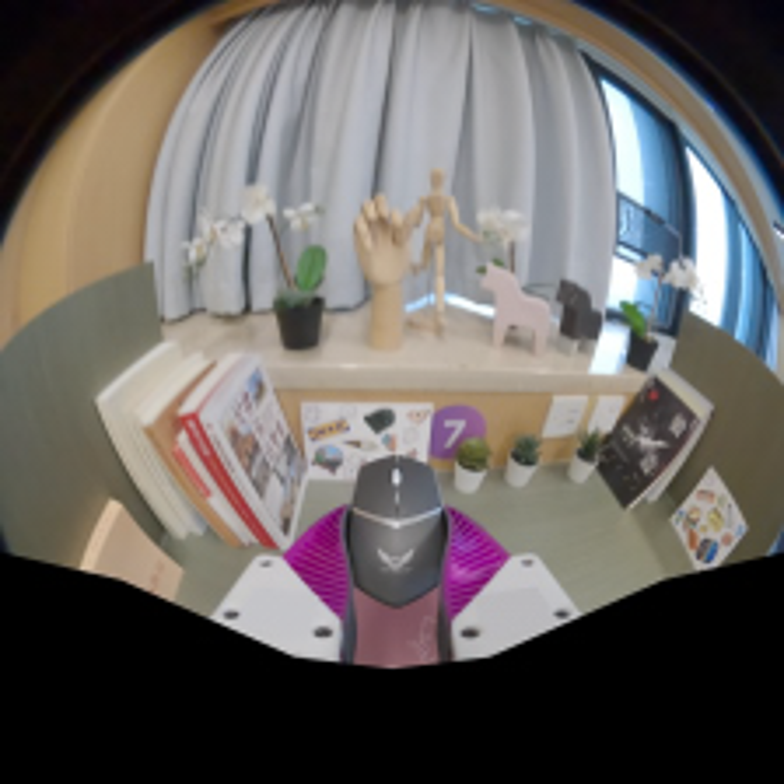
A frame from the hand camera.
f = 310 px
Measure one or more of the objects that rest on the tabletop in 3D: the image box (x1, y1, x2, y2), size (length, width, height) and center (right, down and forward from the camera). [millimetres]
- small potted plant: [455, 438, 490, 494], [55, 38, 94], [137, 134, 510] mm

